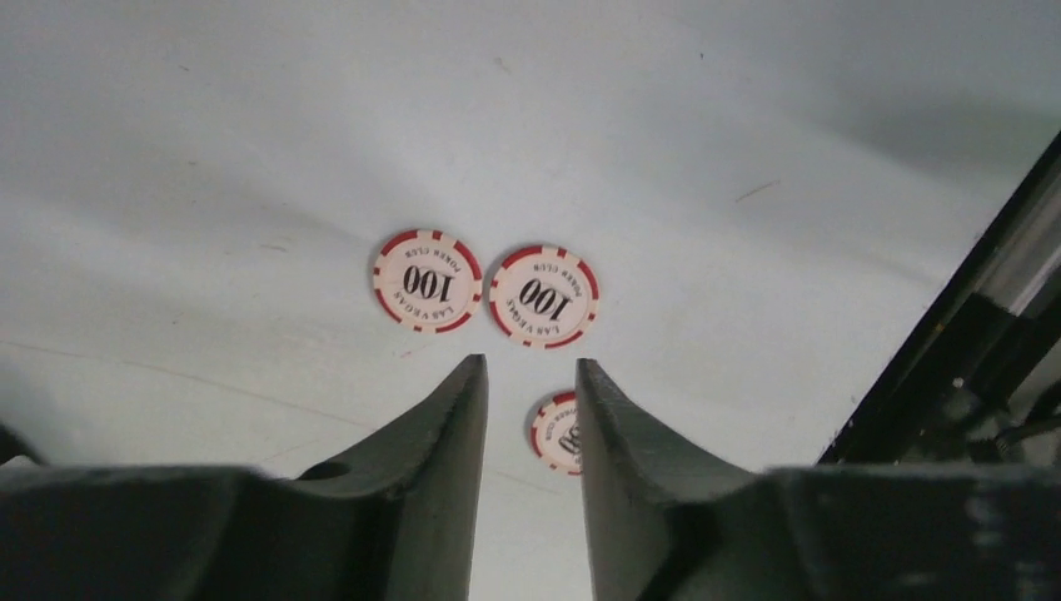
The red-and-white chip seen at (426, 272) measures 0.041 meters across.
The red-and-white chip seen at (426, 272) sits 0.196 meters from the camera.
